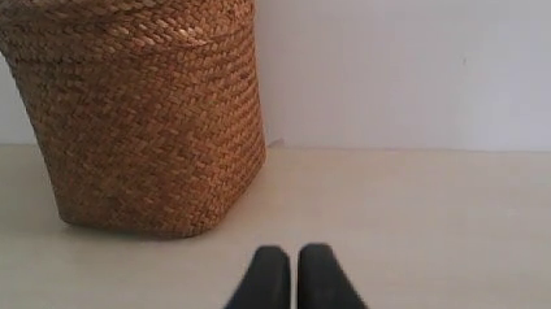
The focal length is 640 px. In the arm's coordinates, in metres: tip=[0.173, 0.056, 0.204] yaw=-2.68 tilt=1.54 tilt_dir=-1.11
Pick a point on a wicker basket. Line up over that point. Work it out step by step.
Wicker basket: pixel (126, 44)
Where the gripper would land: below the picture
Offset right in the picture ~ -0.130 m
Offset up in the picture ~ 0.375 m
Picture right, in the arm's axes = (cos(yaw), sin(yaw)) = (cos(-2.68), sin(-2.68)) = (-0.895, -0.445)
Picture up, in the arm's axes = (-sin(yaw), cos(yaw)) = (0.445, -0.895)
Move = offset right * picture right + offset up * picture up = -0.130 * (-0.895, -0.445) + 0.375 * (0.445, -0.895) = (0.283, -0.278) m
New position = tip + move = (0.173, 0.056) + (0.283, -0.278) = (0.456, -0.222) m
Distance to move = sqrt(0.283**2 + (-0.278)**2) = 0.397 m
Lined up to begin with (within 0.02 m)? 0.397 >= 0.02, so no
